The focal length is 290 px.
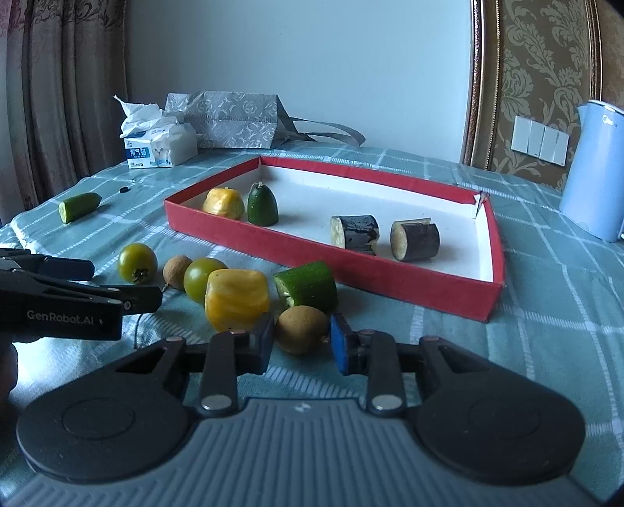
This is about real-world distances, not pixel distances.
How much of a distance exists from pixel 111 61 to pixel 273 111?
914 mm

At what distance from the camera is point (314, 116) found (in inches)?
30.70

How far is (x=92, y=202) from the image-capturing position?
1.116ft

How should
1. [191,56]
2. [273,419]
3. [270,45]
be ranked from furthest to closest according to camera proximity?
[191,56]
[270,45]
[273,419]

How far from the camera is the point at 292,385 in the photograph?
0.14 meters

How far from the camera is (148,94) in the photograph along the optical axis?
944 millimetres

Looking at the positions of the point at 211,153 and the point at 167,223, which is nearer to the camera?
the point at 167,223

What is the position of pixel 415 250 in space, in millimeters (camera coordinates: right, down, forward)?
(94, 1, 224)

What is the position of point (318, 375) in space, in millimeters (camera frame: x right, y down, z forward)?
(10, 69, 147)

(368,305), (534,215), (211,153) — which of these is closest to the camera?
(368,305)

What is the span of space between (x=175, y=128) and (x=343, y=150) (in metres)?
0.34

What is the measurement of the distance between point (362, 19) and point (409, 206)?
615 mm

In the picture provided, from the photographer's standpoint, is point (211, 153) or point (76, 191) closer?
point (76, 191)

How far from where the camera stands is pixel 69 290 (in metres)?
0.12

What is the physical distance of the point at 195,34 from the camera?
2.490ft

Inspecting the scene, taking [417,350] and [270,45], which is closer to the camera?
[417,350]

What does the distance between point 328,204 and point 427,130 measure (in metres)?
0.53

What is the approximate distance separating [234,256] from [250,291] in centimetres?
8.8

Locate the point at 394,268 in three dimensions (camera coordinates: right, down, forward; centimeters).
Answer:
(6.3, 1.4, 18.7)

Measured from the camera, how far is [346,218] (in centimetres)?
23.6

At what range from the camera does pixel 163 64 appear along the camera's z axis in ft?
2.81

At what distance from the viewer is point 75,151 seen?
759 mm

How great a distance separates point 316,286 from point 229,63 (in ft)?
2.94
